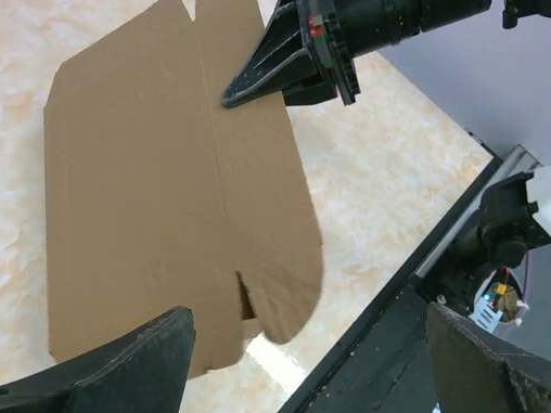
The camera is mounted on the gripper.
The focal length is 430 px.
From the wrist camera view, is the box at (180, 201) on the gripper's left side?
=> Yes.
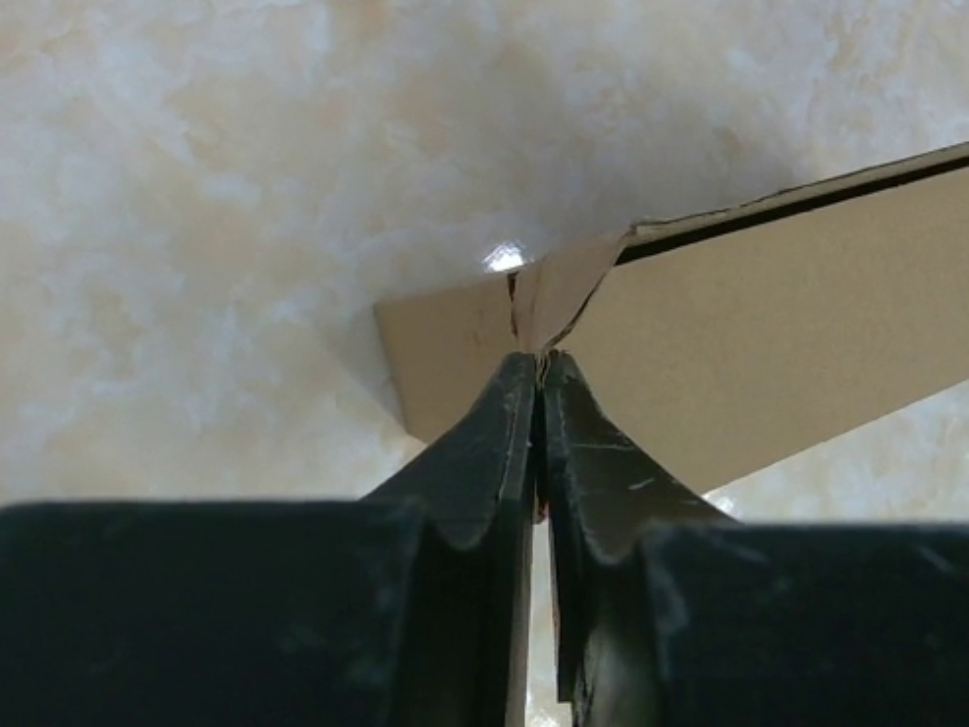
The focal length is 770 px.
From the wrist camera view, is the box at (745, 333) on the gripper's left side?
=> No.
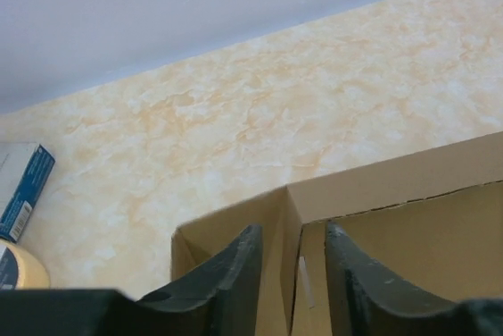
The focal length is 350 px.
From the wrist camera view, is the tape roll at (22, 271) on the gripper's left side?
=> Yes.
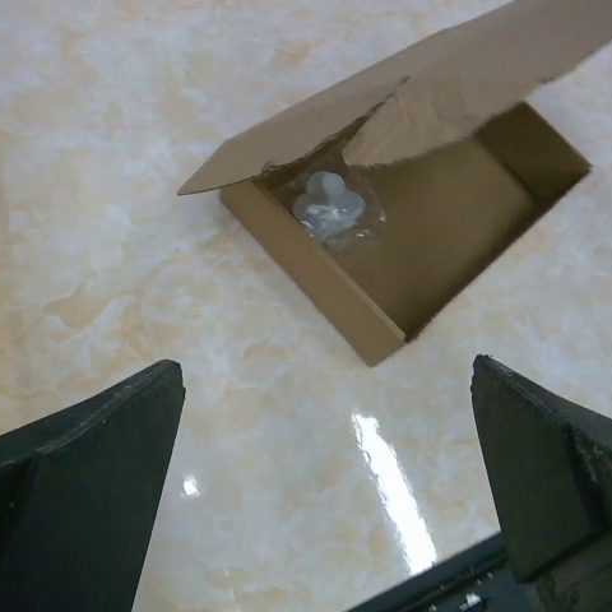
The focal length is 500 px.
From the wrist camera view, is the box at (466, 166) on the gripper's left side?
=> No.
